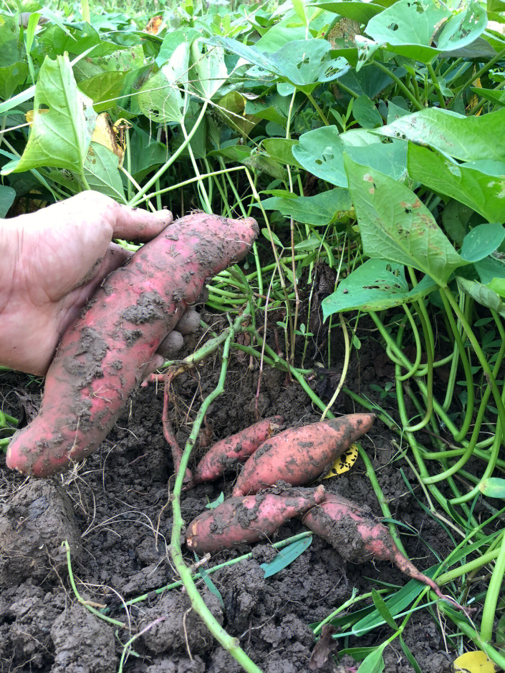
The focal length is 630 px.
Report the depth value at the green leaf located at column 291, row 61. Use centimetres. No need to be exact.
53 cm
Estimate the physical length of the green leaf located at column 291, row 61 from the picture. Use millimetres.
120 mm
